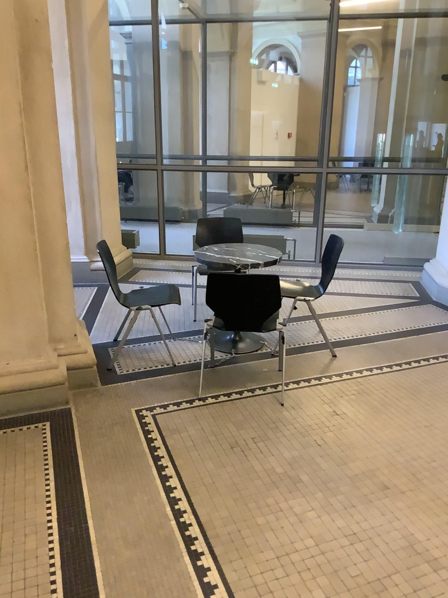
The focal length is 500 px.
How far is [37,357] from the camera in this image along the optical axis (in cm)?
289

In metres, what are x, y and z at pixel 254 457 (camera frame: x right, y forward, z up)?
(0.16, 2.46, -0.82)

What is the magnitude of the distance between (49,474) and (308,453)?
1260 millimetres

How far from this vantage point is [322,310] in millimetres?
4551

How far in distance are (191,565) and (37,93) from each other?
7.74 ft

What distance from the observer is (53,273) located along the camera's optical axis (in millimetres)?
2932

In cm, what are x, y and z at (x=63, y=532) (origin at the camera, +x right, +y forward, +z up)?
(-64, 199, -96)

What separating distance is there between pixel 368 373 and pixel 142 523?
6.21 ft

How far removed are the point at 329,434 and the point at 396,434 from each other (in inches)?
14.2

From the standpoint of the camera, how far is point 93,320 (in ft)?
14.0

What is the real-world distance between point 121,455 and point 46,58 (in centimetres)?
210

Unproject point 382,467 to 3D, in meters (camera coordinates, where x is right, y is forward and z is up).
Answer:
(0.77, 2.40, -0.84)

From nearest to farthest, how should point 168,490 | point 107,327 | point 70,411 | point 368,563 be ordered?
point 368,563 < point 168,490 < point 70,411 < point 107,327

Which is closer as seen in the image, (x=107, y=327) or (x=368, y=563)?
(x=368, y=563)

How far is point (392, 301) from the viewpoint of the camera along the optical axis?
4.75 metres

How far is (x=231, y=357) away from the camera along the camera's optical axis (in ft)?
11.2

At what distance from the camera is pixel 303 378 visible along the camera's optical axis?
10.7 feet

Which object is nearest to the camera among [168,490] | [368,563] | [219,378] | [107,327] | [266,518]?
[368,563]

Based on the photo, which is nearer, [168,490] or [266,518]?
[266,518]

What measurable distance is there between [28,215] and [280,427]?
1.79 metres

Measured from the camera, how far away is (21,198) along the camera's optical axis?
8.63 feet

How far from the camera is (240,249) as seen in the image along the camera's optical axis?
368cm

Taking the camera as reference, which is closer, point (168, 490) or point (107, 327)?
point (168, 490)
